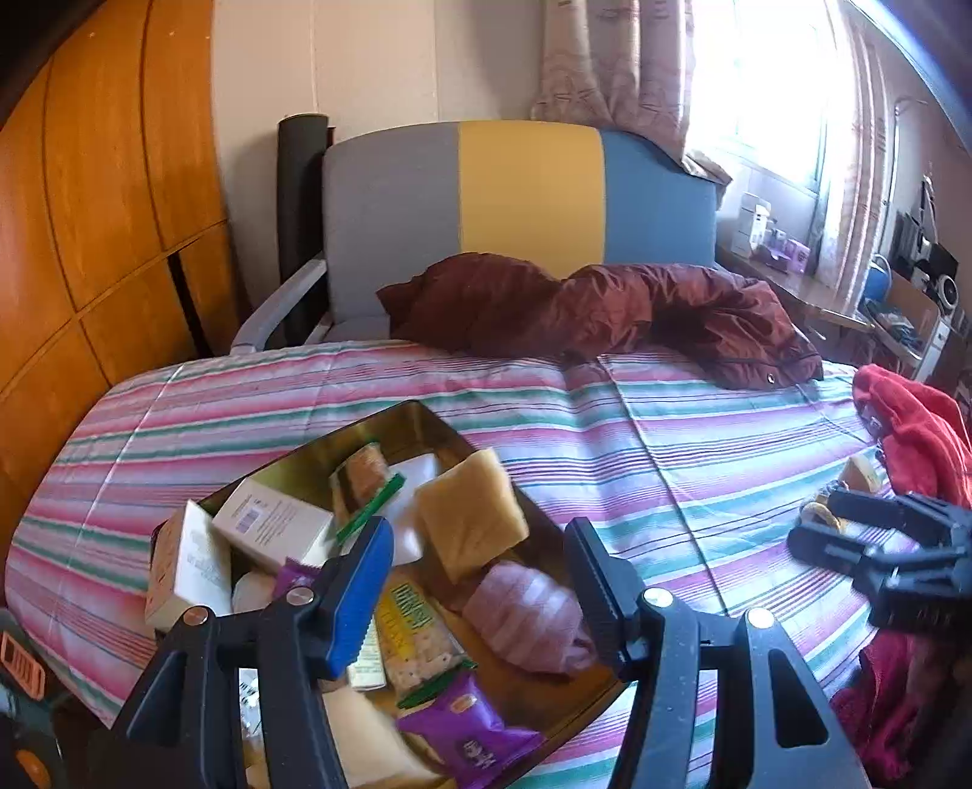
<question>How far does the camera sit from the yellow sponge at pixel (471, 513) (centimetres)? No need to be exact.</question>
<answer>22 cm</answer>
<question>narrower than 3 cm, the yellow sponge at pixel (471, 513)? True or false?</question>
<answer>false</answer>
